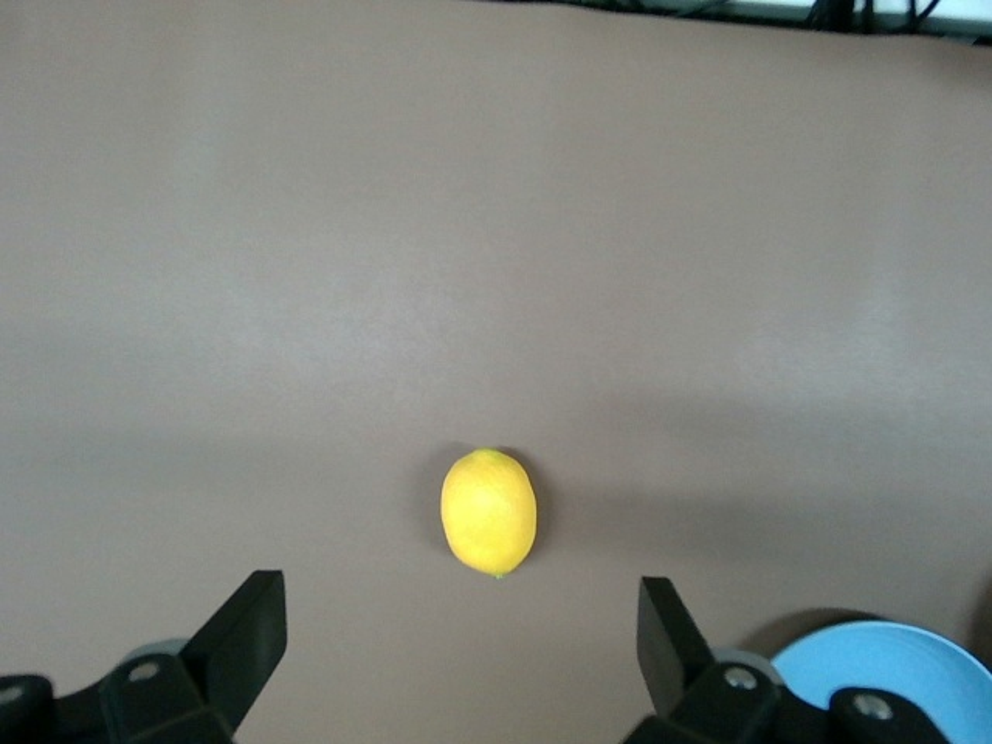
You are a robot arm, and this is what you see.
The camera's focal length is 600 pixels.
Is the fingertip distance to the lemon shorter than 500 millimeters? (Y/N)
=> Y
